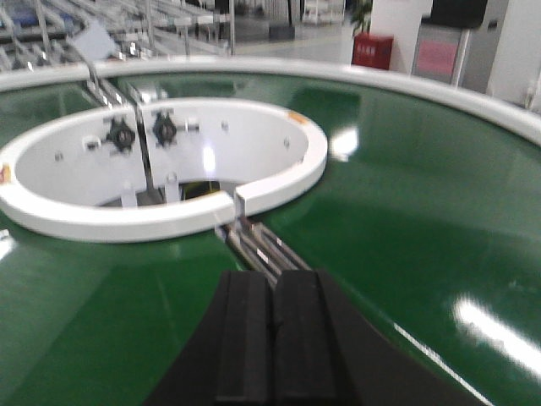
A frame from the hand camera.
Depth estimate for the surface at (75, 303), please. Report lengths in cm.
50.4 centimeters.

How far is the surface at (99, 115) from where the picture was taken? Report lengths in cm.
100.1 centimeters.

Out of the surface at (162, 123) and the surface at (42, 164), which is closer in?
The surface at (42, 164).

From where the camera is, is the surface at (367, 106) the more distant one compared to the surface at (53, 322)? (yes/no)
Yes.

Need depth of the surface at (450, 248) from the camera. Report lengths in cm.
61.1 centimeters.

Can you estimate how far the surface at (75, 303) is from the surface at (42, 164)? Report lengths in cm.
47.5 centimeters.

